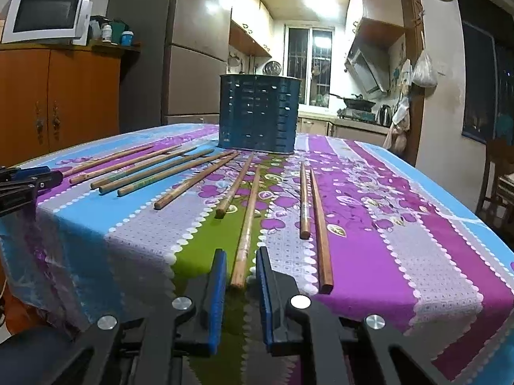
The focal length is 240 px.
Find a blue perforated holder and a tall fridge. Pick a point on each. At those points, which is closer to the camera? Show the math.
Blue perforated holder: at (258, 107), depth: about 40.1 cm
Tall fridge: at (172, 4), depth: about 84.2 cm
Comparison: 40.1 < 84.2
Closer: blue perforated holder
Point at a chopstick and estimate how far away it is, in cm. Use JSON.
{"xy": [190, 182], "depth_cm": 24.7}
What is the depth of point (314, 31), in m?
2.995
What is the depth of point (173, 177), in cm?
27.0
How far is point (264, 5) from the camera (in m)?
2.493
